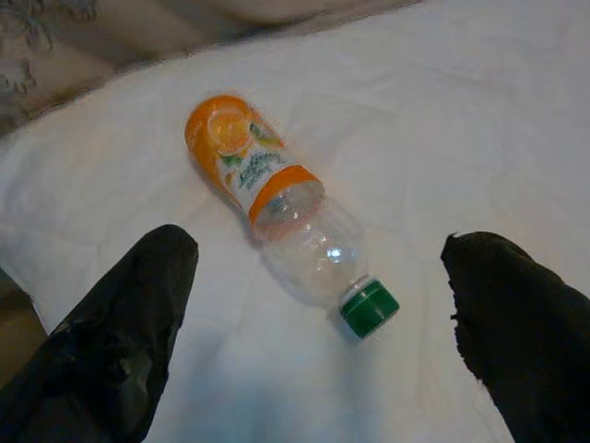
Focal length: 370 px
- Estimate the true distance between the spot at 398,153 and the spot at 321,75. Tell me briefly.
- Straight line: 11.0 cm.
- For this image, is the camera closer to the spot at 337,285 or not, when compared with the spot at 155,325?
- No
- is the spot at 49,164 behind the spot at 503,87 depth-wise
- No
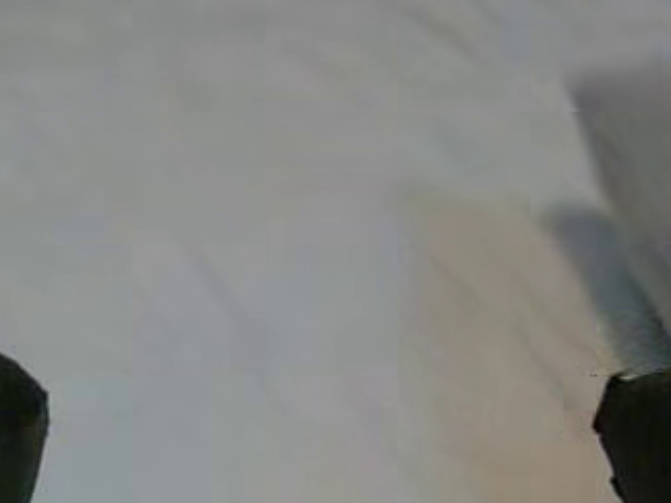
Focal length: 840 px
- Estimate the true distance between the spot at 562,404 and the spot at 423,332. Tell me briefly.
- Straight line: 6.8 cm.
